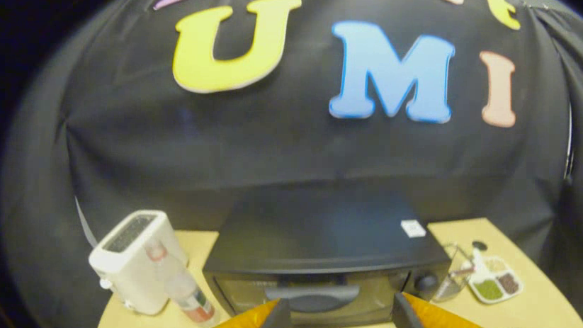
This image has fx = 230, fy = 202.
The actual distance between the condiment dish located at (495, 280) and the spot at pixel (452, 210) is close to forty centimetres.
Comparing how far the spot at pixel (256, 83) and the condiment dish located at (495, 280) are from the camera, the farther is the spot at pixel (256, 83).
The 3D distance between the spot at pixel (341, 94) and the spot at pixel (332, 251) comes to forty-five centimetres.
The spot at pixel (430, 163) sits fifty-nine centimetres from the camera.
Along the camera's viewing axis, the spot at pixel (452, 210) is sixty-three centimetres out.
